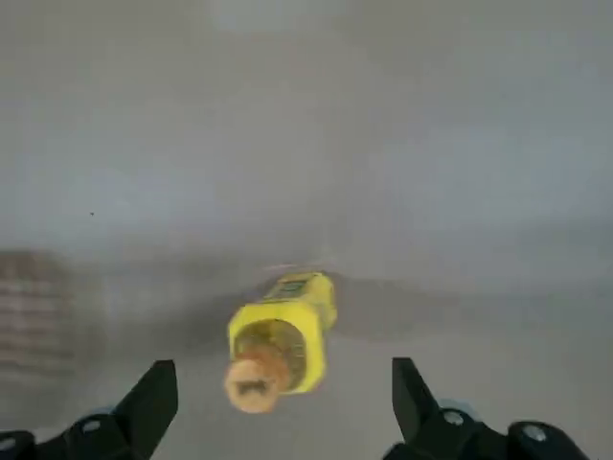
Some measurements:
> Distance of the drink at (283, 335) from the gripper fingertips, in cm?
It measures 6.2 cm.
